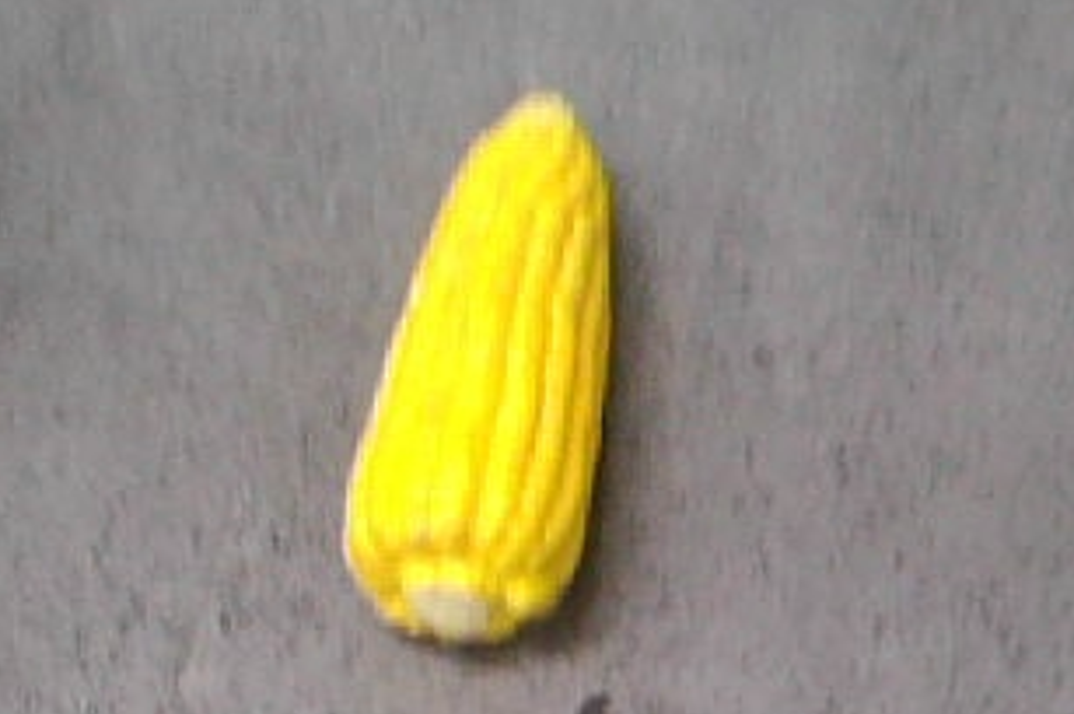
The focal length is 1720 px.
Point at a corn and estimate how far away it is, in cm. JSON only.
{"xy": [481, 446], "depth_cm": 35.9}
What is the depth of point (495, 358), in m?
0.378
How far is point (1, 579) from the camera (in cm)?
39.3
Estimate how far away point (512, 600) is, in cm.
35.6
